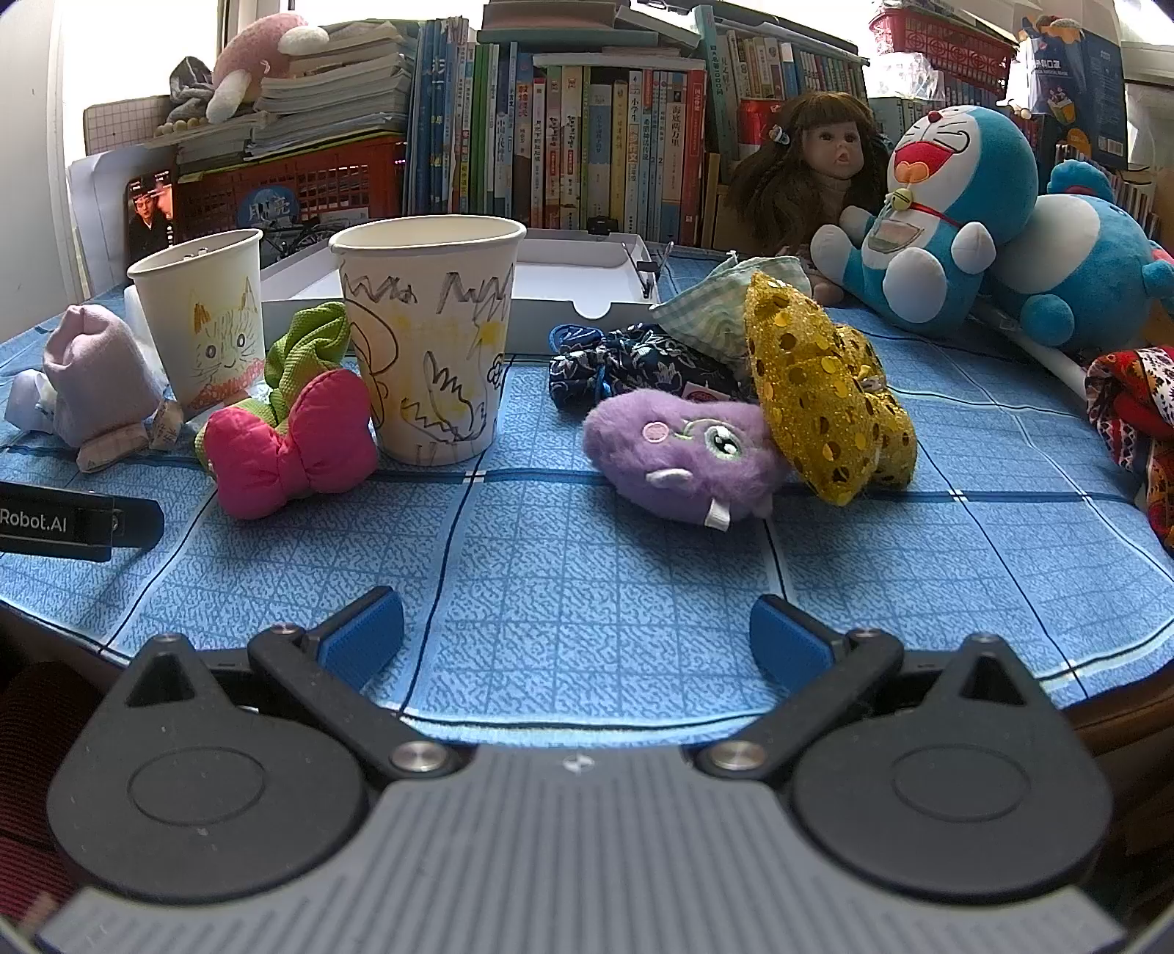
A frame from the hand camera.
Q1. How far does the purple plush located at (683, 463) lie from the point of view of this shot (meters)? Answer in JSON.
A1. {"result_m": 0.172}

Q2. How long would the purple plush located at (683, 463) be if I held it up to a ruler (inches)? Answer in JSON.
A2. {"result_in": 2.9}

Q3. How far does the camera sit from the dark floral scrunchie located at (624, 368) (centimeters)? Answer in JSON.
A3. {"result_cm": 24.8}

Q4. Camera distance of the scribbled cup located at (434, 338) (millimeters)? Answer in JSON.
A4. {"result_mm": 185}

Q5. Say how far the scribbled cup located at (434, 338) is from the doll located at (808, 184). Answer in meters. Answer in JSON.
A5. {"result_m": 0.487}

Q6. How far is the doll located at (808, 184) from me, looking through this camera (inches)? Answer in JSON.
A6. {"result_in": 19.1}

